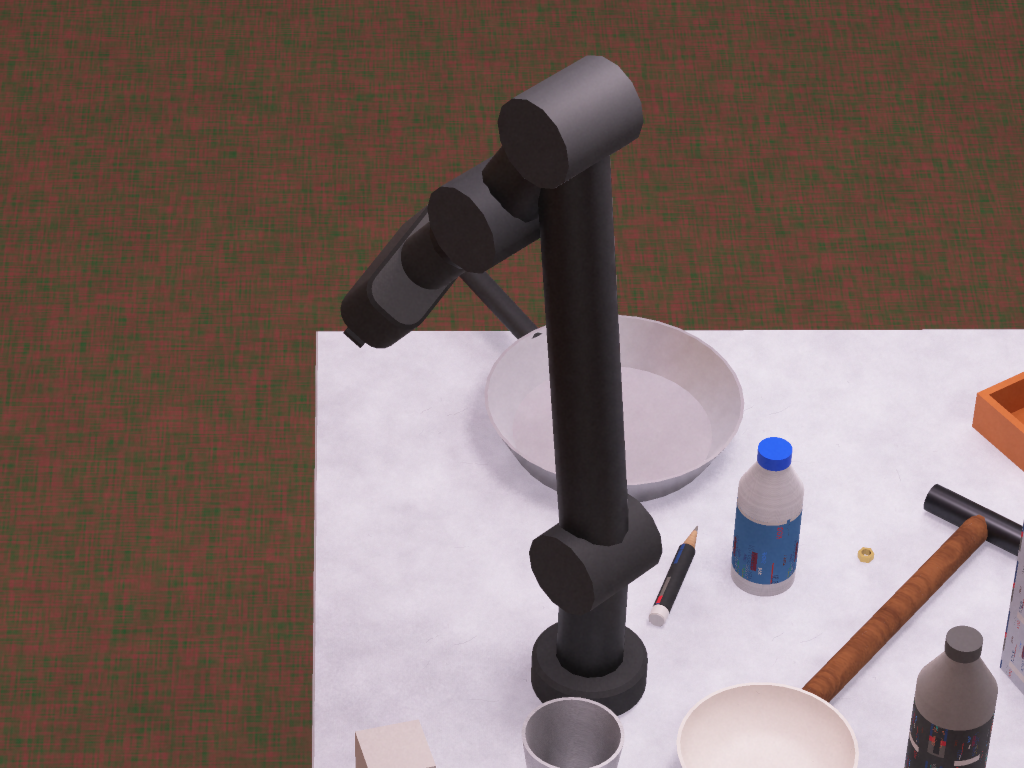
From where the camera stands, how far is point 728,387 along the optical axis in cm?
330.8

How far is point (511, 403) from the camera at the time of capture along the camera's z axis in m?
3.318

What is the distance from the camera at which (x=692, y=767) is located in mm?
2963

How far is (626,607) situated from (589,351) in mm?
289

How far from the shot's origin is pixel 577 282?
2767mm

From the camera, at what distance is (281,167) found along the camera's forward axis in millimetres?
4650

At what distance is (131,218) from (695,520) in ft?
5.012

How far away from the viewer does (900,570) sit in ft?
10.428

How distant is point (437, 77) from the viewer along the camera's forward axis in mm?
4810

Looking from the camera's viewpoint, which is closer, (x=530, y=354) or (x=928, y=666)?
(x=928, y=666)

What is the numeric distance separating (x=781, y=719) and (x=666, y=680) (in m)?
0.113

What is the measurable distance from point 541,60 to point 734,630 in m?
1.858

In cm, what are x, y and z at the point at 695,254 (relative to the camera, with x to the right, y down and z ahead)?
(23.4, -16.5, 453.4)

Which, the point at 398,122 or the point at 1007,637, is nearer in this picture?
the point at 1007,637

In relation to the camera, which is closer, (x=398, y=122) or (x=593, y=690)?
(x=593, y=690)

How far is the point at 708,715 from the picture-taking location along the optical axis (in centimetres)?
300.0

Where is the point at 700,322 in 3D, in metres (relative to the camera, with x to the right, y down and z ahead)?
(0.235, -0.077, 4.431)
